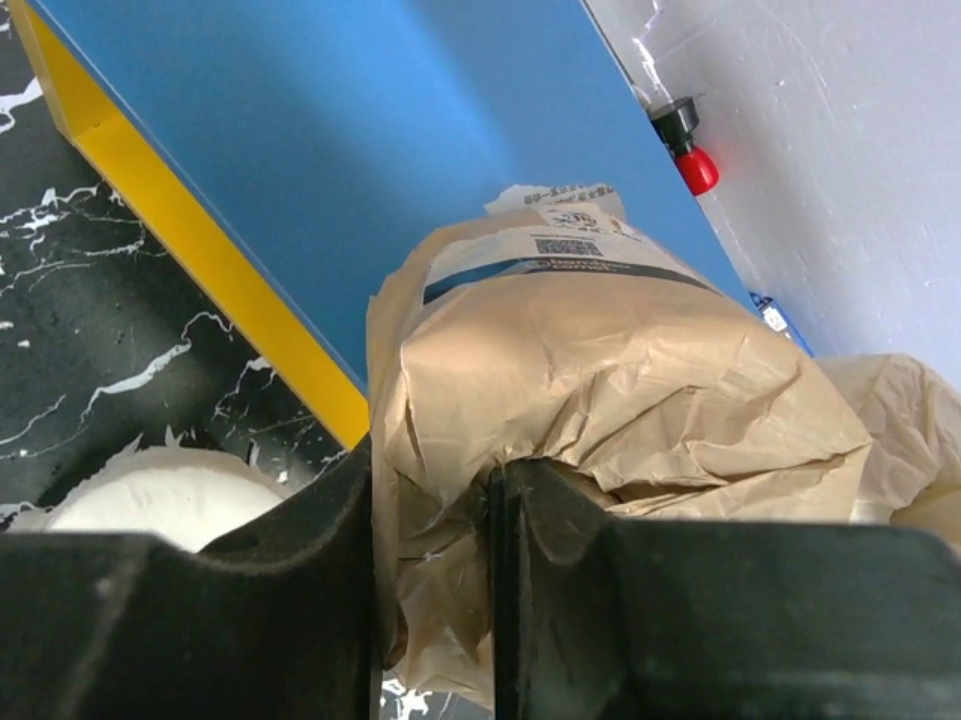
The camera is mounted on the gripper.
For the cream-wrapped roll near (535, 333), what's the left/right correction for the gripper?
1.8 centimetres right.
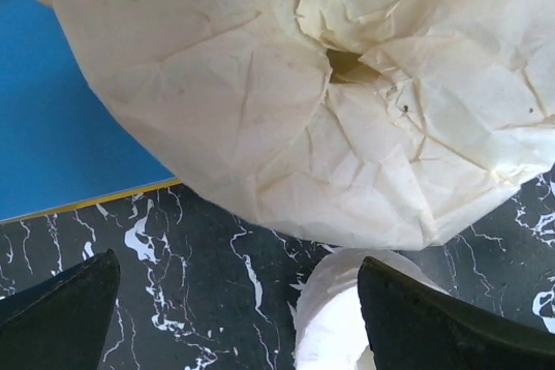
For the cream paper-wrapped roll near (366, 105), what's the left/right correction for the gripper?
2.6 centimetres right.
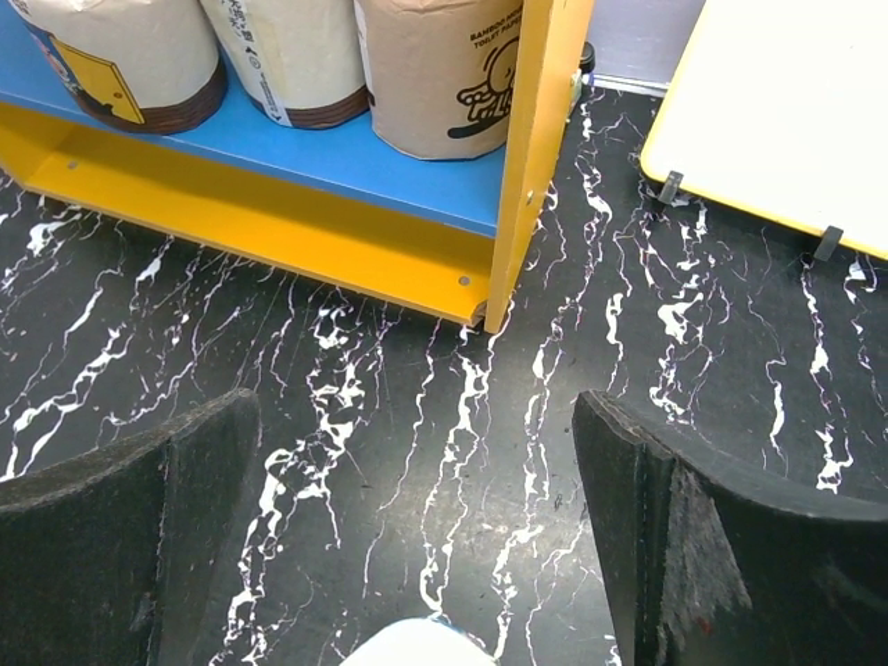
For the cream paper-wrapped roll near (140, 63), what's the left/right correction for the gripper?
17.0 centimetres left.
